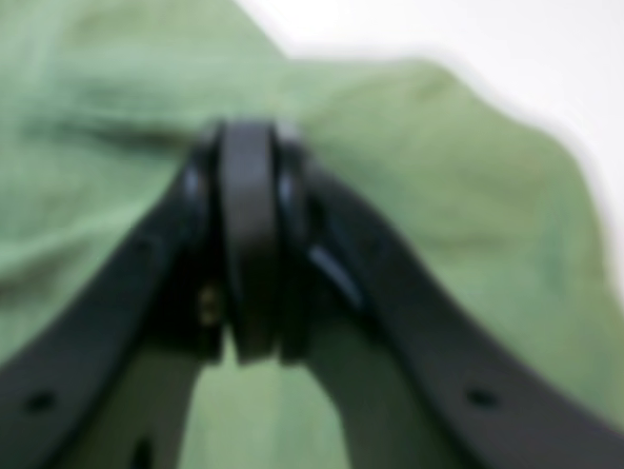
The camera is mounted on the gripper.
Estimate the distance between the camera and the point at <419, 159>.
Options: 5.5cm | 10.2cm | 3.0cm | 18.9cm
18.9cm
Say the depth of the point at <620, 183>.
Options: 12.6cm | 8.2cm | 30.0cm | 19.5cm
19.5cm
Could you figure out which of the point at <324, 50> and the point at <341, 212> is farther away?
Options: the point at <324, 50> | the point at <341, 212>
the point at <324, 50>
